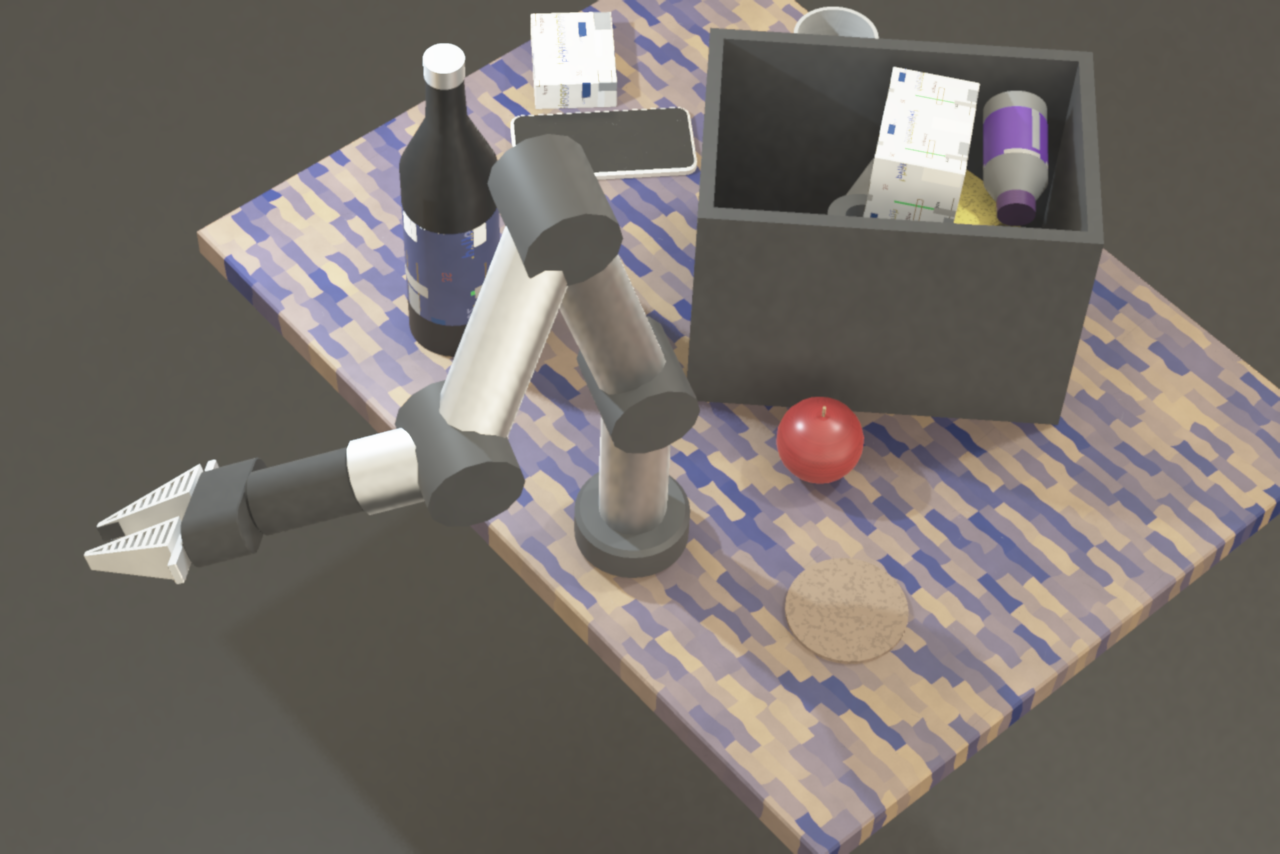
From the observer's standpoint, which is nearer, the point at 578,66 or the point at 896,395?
the point at 896,395

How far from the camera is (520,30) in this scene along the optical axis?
3434mm

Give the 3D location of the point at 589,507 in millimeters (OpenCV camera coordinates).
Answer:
(-39, 61, 2022)

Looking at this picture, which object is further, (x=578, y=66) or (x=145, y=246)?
(x=145, y=246)

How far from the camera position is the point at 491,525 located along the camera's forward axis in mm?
2053

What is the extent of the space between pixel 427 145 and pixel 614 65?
371mm

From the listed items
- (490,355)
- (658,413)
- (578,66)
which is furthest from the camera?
(578,66)

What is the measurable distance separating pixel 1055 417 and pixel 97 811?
115.1cm

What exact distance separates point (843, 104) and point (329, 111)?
52.90 inches

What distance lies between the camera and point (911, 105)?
202.9 centimetres

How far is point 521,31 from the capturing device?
3.43 m

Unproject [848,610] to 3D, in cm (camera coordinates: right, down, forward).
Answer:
(15.8, 13.9, 200.9)

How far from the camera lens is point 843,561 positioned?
2.04 metres

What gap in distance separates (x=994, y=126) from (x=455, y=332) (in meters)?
0.46

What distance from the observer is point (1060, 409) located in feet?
6.93

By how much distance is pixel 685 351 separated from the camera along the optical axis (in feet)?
7.10

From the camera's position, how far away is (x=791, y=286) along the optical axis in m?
2.01
